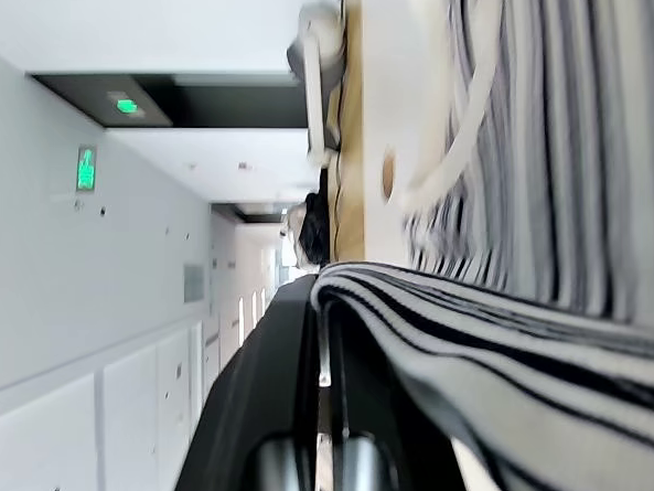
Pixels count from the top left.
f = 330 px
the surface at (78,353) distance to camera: 2220 mm
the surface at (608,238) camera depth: 93 mm
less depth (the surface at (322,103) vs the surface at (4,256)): the surface at (322,103)
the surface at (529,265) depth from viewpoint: 115 mm
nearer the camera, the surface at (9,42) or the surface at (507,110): the surface at (507,110)
